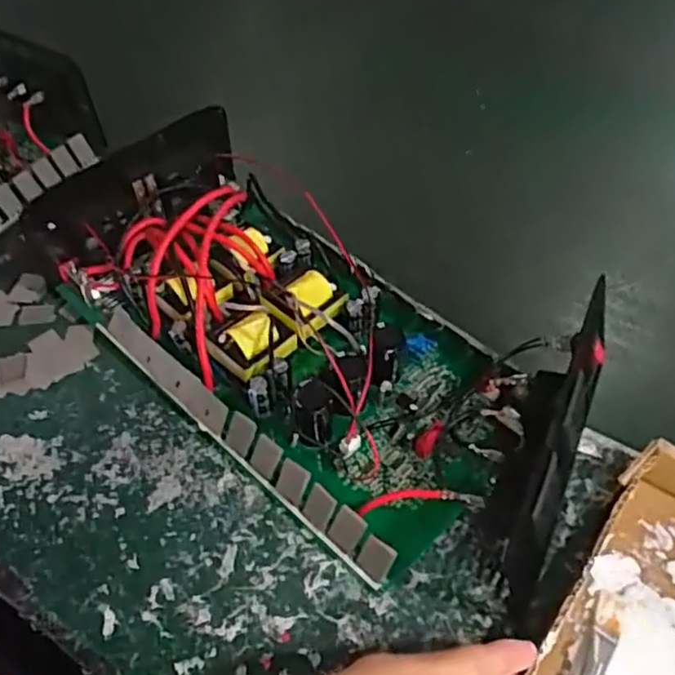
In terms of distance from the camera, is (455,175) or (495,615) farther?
(455,175)

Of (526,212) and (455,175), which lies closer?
(455,175)

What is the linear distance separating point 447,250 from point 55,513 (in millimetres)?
606

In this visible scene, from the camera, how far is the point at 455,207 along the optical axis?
0.80 meters

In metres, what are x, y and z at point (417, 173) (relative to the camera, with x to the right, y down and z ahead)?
(0.087, -0.179, 0.734)

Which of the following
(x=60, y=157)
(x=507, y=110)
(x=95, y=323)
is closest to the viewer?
(x=95, y=323)

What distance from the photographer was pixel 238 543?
37.8cm

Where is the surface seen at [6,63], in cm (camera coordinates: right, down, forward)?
(-31.7, -26.2, 62.1)

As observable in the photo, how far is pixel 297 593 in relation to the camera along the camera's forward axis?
0.36 m

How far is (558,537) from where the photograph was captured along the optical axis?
377 mm

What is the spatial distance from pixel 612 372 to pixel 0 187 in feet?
3.22

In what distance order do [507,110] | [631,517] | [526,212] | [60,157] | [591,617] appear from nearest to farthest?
[591,617] < [631,517] < [60,157] < [507,110] < [526,212]

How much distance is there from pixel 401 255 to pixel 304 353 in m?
0.43

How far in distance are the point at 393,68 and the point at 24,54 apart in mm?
334

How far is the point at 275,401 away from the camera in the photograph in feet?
1.40

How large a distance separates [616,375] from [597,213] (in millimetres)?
387

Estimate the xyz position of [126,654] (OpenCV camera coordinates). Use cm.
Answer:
(-11.5, 17.2, 33.9)

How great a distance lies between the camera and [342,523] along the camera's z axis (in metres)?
0.36

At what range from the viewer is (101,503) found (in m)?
0.40

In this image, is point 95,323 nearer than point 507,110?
Yes

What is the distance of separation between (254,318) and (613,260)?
65.2 cm

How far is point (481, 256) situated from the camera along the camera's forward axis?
875mm

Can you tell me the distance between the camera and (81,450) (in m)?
0.42
